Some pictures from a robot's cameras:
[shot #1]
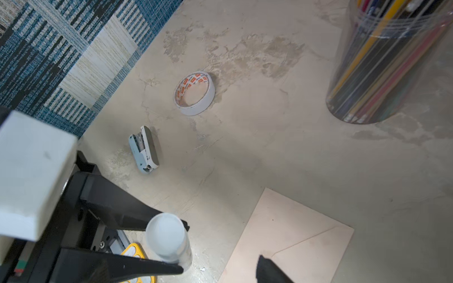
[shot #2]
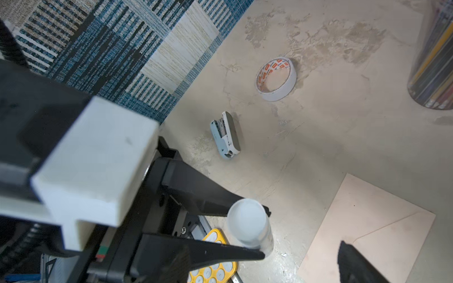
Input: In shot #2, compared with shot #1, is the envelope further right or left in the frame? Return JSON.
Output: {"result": "right"}
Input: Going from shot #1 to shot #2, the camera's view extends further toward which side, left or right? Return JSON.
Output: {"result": "left"}
